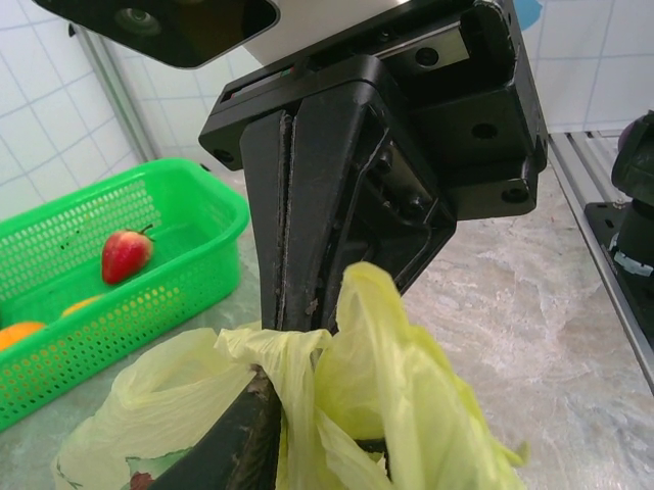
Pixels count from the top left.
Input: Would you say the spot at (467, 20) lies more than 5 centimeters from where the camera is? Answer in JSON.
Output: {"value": true}
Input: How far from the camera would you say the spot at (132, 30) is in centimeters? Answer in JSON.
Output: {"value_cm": 9.9}
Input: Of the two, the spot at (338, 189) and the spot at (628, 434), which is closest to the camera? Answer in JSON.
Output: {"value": "spot at (338, 189)"}
